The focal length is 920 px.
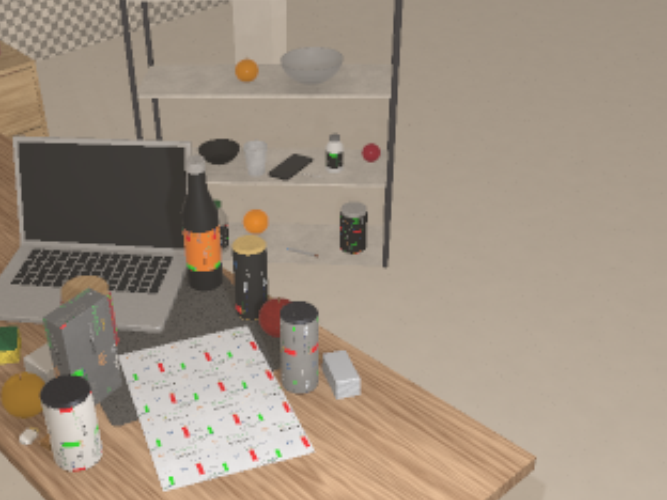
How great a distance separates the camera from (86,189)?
1588 millimetres

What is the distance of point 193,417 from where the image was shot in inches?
50.04

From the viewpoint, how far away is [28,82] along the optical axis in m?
2.385

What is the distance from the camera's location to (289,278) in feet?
8.993

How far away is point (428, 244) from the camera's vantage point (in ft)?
9.519

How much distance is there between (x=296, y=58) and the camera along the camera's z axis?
2.636 m

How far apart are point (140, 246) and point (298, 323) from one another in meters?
0.478

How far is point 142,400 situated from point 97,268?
0.351m

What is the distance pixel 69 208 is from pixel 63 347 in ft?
1.523

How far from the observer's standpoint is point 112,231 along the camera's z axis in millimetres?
1605

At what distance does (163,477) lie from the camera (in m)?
1.174

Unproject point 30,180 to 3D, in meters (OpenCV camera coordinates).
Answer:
(-0.537, -0.126, 1.593)

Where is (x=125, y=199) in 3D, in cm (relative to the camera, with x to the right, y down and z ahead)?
(-36.4, -8.9, 158.7)

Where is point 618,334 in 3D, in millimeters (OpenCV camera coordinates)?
(742, 226, 2536)

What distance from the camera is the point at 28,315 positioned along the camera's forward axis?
1.448 metres
